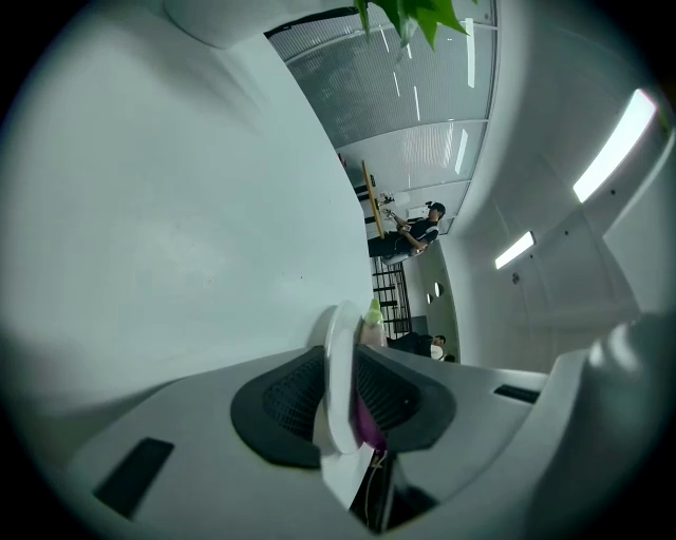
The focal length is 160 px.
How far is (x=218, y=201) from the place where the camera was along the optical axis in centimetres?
6.4

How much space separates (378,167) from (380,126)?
58.5 centimetres

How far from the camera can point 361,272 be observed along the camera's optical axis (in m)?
0.33

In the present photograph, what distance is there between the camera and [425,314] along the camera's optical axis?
3718 millimetres

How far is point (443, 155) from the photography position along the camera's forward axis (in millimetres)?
1670

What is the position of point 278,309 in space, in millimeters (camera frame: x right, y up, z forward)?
(-38, -25, 95)

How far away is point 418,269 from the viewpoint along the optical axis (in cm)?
396.7

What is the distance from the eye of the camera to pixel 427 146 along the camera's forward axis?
5.144 ft

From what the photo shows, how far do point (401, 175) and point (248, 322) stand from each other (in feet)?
8.58

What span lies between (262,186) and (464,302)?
4.39m

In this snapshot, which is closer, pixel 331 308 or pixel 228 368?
pixel 228 368

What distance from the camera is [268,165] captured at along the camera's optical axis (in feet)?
0.33

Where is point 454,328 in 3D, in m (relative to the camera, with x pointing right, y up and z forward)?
(2.840, -1.464, 3.314)

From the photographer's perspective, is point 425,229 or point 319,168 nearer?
point 319,168

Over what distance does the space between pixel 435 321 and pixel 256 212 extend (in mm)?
4481

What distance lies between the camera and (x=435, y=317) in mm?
3592

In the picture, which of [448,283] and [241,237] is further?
[448,283]
